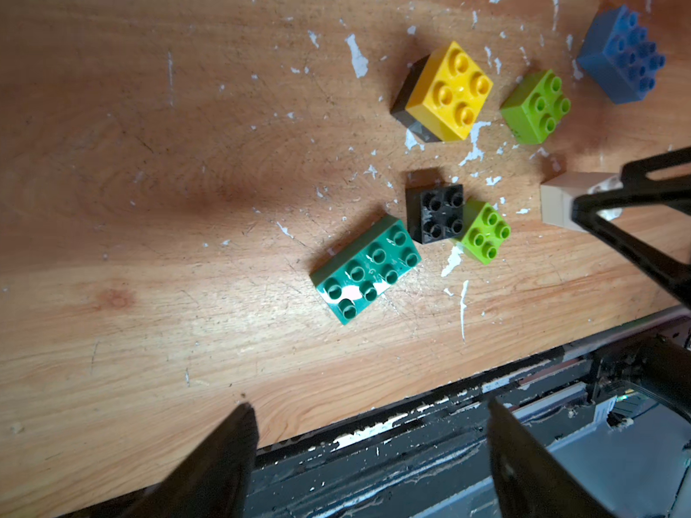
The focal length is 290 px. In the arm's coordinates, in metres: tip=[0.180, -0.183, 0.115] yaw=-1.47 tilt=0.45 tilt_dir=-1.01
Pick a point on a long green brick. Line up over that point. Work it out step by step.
Long green brick: at (366, 268)
Going straight down, the gripper lands at: (303, 294)
Offset right in the image ~ 0.036 m
Offset up in the image ~ 0.017 m
Image right, in the arm's axes = (cos(yaw), sin(yaw)) = (cos(-1.47), sin(-1.47)) = (0.101, -0.995)
Image up, in the arm's axes = (-sin(yaw), cos(yaw)) = (0.995, 0.101)
Move = offset right * image right + offset up * image up = 0.036 * (0.101, -0.995) + 0.017 * (0.995, 0.101) = (0.021, -0.034) m
Goal = tip + move = (0.180, -0.183) + (0.021, -0.034) = (0.201, -0.217) m
Distance to move = sqrt(0.021**2 + (-0.034)**2) = 0.040 m
Lined up before moving (within 0.02 m)? 0.040 >= 0.02, so no
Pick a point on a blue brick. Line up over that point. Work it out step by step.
Blue brick: at (618, 57)
Going straight down, the gripper lands at: (303, 294)
Offset right in the image ~ 0.232 m
Offset up in the image ~ 0.142 m
Image right, in the arm's axes = (cos(yaw), sin(yaw)) = (cos(-1.47), sin(-1.47)) = (0.101, -0.995)
Image up, in the arm's axes = (-sin(yaw), cos(yaw)) = (0.995, 0.101)
Move = offset right * image right + offset up * image up = 0.232 * (0.101, -0.995) + 0.142 * (0.995, 0.101) = (0.165, -0.216) m
Goal = tip + move = (0.180, -0.183) + (0.165, -0.216) = (0.345, -0.399) m
Distance to move = sqrt(0.165**2 + (-0.216)**2) = 0.272 m
Lined up before moving (within 0.02 m)? 0.272 >= 0.02, so no
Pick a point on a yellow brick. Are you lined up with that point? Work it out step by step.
Yellow brick: at (453, 87)
Going straight down, the gripper lands at: (303, 294)
Offset right in the image ~ 0.074 m
Offset up in the image ~ 0.108 m
Image right, in the arm's axes = (cos(yaw), sin(yaw)) = (cos(-1.47), sin(-1.47)) = (0.101, -0.995)
Image up, in the arm's axes = (-sin(yaw), cos(yaw)) = (0.995, 0.101)
Move = offset right * image right + offset up * image up = 0.074 * (0.101, -0.995) + 0.108 * (0.995, 0.101) = (0.115, -0.063) m
Goal = tip + move = (0.180, -0.183) + (0.115, -0.063) = (0.295, -0.246) m
Distance to move = sqrt(0.115**2 + (-0.063)**2) = 0.131 m
Lined up (within 0.02 m)? 0.131 >= 0.02, so no
